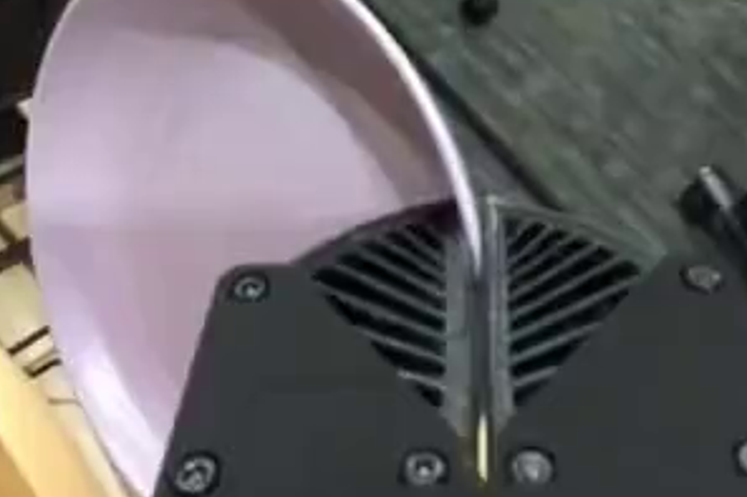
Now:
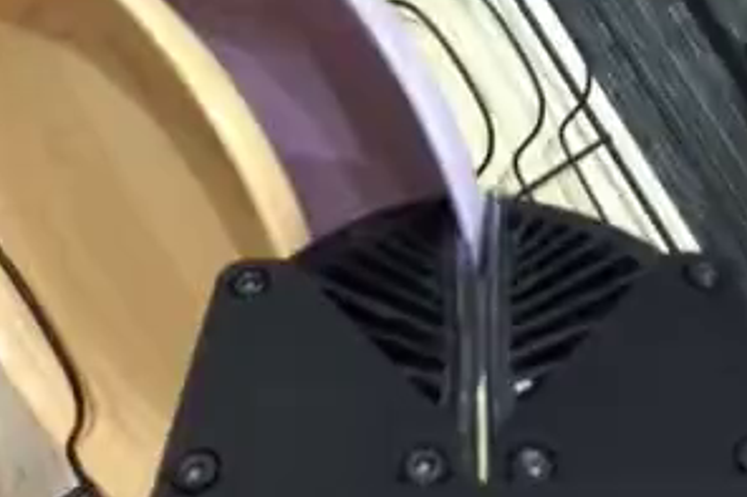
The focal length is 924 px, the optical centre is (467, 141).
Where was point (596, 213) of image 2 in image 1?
hidden
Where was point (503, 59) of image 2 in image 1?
hidden
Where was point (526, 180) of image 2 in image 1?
hidden
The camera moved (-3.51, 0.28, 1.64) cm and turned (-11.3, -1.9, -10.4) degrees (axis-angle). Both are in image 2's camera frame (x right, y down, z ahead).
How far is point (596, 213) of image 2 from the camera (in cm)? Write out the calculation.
Same point in image 1: hidden, so can't triangulate
Depth ≈ 41.8 cm
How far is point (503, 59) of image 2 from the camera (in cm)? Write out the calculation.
Same point in image 1: hidden, so can't triangulate
Depth ≈ 42.2 cm
